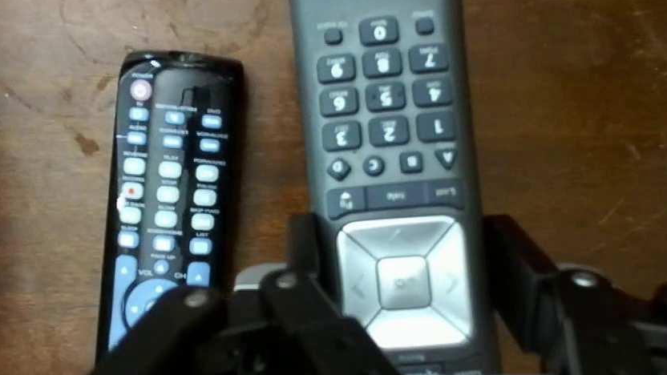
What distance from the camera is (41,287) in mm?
253

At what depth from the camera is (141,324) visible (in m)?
0.11

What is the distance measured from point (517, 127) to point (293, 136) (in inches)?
3.93

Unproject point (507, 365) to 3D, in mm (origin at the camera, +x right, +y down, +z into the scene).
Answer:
(77, 80, 271)

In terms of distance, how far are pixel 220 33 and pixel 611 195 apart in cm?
18.8

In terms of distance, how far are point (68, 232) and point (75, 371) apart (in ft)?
0.20

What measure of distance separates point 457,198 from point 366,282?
33 millimetres

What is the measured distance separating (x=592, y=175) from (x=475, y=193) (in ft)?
0.43

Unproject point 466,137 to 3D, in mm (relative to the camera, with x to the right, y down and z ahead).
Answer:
(36, -14, 164)

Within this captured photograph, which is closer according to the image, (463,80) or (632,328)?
(632,328)

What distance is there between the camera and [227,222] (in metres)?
0.24

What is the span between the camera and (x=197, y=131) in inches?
8.90

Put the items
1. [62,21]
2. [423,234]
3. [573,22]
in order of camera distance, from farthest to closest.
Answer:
[573,22] > [62,21] > [423,234]

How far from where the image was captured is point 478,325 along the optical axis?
0.524 ft

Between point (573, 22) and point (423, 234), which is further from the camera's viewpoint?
point (573, 22)

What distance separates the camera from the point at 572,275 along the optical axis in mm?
130

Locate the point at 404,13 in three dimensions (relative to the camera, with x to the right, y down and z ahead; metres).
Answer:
(0.020, -0.049, 0.165)

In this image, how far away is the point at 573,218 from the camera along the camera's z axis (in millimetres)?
271

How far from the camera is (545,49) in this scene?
266 millimetres

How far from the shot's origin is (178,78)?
0.740 feet

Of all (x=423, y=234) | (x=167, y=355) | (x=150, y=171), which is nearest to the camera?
(x=167, y=355)
